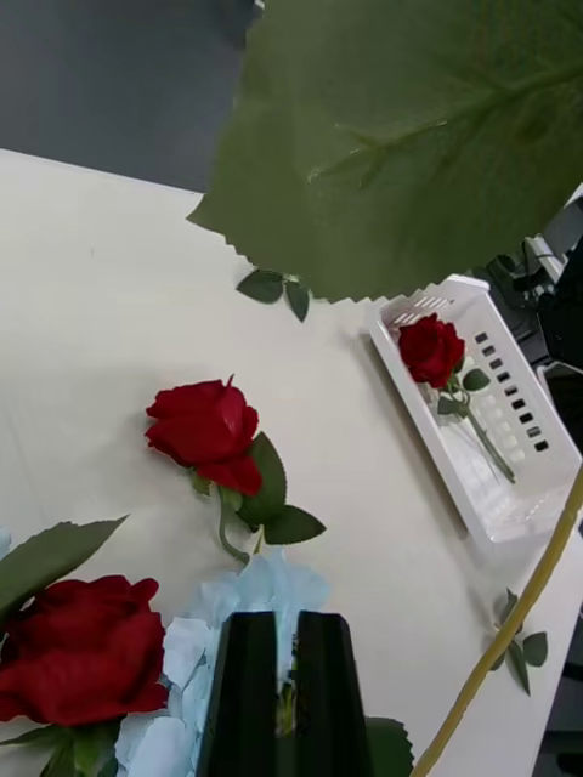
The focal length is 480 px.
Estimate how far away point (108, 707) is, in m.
0.215
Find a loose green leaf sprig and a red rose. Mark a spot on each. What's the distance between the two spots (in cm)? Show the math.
Loose green leaf sprig: pixel (283, 289), depth ≈ 58.5 cm
Red rose: pixel (430, 350), depth ≈ 61.0 cm
Difference in the image plane ≈ 20.1 cm
Depth difference = 61.0 - 58.5 = 2.5 cm
Distance = sqrt(difference in the image plane^2 + depth difference^2) = sqrt(20.1^2 + 2.5^2) = 20.3 cm
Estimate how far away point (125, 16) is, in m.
2.272
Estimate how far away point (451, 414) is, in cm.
72.0
